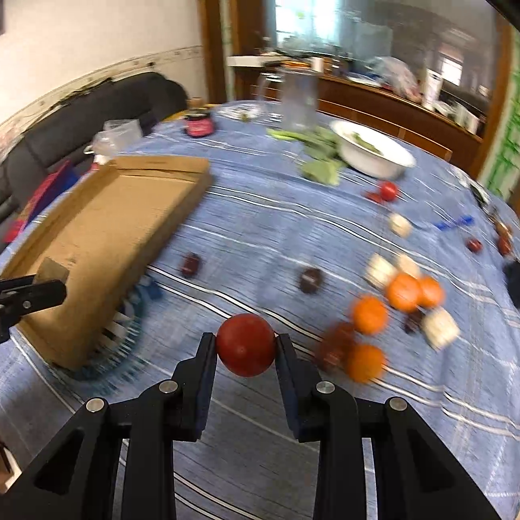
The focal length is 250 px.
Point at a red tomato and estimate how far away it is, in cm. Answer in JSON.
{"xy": [245, 340], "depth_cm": 11.0}
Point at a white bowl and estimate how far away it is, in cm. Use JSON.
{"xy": [387, 167], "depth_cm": 30.6}
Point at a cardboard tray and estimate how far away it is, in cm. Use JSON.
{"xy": [112, 226], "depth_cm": 29.2}
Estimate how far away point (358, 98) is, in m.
0.67
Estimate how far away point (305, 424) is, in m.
0.06
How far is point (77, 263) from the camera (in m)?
0.26
